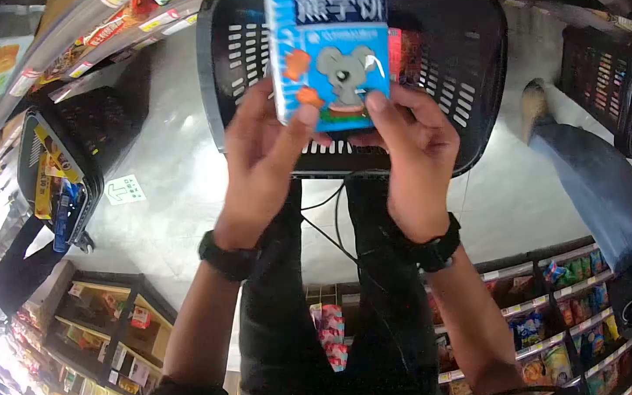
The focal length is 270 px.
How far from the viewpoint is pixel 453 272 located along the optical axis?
0.795 ft

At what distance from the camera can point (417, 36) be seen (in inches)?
22.49

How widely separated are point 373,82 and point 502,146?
0.97 metres

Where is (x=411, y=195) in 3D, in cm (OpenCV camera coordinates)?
(7.8, -0.2, 20.9)

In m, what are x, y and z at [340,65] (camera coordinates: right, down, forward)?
(0.016, -0.095, 0.177)

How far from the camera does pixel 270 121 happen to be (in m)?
0.23

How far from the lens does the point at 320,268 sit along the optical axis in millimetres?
1393

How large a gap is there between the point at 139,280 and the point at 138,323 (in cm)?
29.2

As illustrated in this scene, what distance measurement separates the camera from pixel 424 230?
222 mm

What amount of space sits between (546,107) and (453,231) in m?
0.92

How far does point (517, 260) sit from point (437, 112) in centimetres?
146.5

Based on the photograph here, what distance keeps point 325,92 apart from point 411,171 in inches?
3.50

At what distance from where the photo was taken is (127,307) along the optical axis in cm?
132.5

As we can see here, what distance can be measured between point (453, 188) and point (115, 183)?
1550mm

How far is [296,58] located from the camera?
0.17m

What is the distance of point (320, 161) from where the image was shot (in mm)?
520

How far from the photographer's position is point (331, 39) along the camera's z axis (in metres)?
0.17

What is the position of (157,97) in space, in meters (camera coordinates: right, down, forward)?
(-0.581, -0.373, 0.813)
